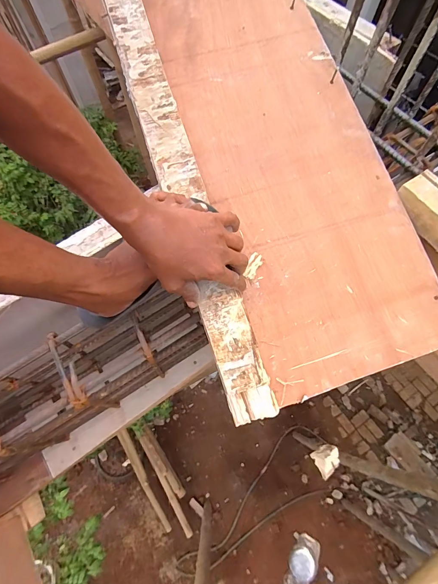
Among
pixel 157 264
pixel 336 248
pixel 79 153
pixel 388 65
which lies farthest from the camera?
pixel 388 65

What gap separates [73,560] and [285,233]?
5.872 ft

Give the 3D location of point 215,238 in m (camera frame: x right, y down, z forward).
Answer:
(-0.005, -0.060, 0.340)

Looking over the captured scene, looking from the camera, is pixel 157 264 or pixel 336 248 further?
pixel 336 248

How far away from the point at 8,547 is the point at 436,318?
2.587ft

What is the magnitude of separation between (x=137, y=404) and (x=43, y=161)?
0.515 metres

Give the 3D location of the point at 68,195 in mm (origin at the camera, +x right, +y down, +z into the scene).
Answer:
(-943, -609, 1864)

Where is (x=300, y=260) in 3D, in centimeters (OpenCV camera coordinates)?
(11.7, -4.7, 45.4)

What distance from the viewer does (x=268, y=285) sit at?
0.443 metres

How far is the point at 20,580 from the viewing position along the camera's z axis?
1.736 ft

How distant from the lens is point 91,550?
1.441 m

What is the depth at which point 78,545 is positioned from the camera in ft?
4.787

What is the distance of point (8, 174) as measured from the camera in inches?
73.28

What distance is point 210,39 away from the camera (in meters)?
0.496

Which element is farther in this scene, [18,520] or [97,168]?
[18,520]

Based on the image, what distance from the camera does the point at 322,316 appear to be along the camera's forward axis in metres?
0.443

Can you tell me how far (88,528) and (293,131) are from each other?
182.4cm

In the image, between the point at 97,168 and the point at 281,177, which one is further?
the point at 281,177

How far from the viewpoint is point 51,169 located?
237 mm

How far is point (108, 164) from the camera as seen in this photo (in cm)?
25.8

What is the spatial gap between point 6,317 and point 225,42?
552 millimetres

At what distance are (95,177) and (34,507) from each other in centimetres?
71.5

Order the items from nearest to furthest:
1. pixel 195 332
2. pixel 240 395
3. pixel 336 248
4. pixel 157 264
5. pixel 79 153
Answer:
pixel 79 153
pixel 157 264
pixel 240 395
pixel 336 248
pixel 195 332
